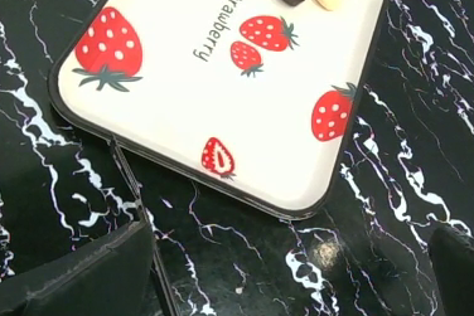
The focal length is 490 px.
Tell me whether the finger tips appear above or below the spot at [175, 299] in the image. above
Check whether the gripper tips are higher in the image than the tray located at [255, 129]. no
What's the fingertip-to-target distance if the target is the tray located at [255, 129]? 0.333 metres
